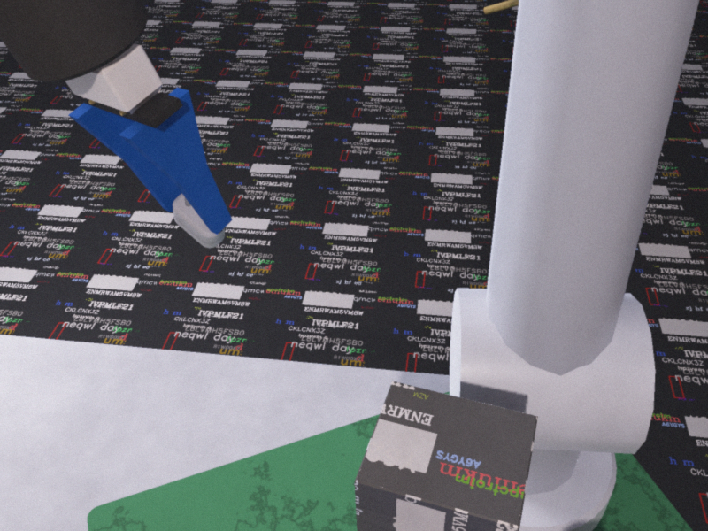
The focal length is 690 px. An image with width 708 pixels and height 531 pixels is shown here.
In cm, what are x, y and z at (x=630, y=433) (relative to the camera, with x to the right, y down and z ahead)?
(17.1, 10.4, 42.4)

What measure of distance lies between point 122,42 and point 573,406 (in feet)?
1.076

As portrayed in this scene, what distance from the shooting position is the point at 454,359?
480 millimetres

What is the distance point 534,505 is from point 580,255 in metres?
0.217

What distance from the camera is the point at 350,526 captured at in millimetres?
522

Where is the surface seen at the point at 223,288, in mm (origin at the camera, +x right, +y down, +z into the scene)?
(-328, 57, 1723)

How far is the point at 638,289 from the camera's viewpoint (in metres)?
1.673

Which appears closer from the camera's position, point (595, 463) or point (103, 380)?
point (595, 463)

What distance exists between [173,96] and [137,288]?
143.8 cm

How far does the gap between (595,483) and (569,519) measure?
0.038 metres

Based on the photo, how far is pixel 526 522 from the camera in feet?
1.585

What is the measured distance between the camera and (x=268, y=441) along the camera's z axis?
584 mm

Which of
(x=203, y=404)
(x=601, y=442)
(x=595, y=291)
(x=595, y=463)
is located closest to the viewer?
(x=595, y=291)

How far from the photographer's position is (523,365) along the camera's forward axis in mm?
419

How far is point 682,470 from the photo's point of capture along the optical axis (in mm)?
1298

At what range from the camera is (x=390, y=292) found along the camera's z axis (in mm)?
1692

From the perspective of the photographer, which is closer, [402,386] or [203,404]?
[402,386]

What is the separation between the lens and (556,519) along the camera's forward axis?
48.4 cm

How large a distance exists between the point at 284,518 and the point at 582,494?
0.224 m

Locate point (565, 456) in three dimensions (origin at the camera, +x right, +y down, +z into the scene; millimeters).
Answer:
(146, 132, 473)

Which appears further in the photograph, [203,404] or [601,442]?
[203,404]

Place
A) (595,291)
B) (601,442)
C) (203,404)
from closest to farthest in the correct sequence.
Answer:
1. (595,291)
2. (601,442)
3. (203,404)

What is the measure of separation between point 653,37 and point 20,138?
7.876 ft
